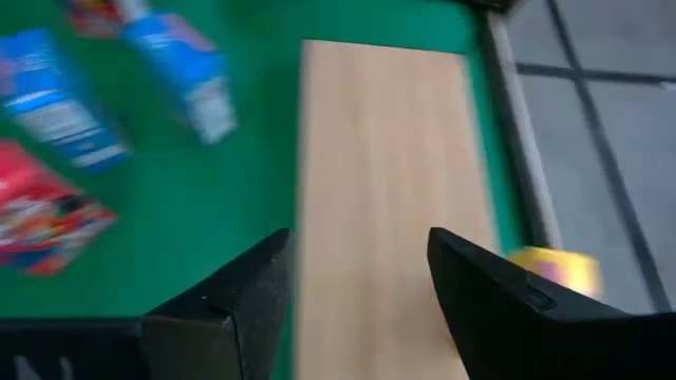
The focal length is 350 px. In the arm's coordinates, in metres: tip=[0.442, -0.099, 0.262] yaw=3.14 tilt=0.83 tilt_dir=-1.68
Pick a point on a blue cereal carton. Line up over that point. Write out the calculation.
Blue cereal carton: pixel (48, 103)
Going straight down, the gripper lands at: (319, 317)
Gap right in the picture: about -0.216 m
Gap up in the picture: about 0.140 m
Picture right, in the arm's axes = (cos(yaw), sin(yaw)) = (cos(3.14), sin(3.14)) = (-1.000, 0.002)
Picture up, in the arm's axes = (-sin(yaw), cos(yaw)) = (-0.002, -1.000)
Move = gap right * picture right + gap up * picture up = -0.216 * (-1.000, 0.002) + 0.140 * (-0.002, -1.000) = (0.216, -0.140) m
New position = tip + move = (0.442, -0.099) + (0.216, -0.140) = (0.658, -0.239) m
Distance to move = sqrt(0.216^2 + (-0.140)^2) = 0.257 m
Lined up before moving (within 0.02 m)? 0.257 >= 0.02, so no
